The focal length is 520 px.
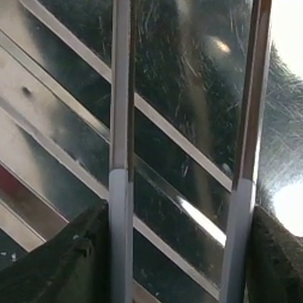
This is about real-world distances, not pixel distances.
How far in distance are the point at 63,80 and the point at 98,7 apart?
0.036 m

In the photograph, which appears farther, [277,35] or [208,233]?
[208,233]

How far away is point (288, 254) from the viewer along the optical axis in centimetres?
9.9

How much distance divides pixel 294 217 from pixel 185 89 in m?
0.076

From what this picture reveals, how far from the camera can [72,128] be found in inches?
9.53

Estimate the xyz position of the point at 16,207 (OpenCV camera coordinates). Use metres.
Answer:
(-0.063, 0.026, 0.248)

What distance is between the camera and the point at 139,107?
234 millimetres

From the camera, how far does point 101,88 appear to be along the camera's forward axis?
23.5 centimetres

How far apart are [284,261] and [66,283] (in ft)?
0.132

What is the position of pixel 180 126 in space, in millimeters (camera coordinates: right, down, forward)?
(13, -11, 233)

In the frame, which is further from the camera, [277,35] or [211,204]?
[211,204]

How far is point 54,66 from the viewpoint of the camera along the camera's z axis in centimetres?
23.7

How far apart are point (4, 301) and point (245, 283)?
0.039m

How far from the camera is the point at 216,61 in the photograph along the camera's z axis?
0.224 metres

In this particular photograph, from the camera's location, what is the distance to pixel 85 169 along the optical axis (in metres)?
0.245

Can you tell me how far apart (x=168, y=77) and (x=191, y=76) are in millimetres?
10

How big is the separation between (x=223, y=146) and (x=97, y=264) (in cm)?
14.2

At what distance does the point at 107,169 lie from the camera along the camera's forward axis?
0.243 m

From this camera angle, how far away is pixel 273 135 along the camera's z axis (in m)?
0.226

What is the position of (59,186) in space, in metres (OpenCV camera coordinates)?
(-0.043, 0.016, 0.249)
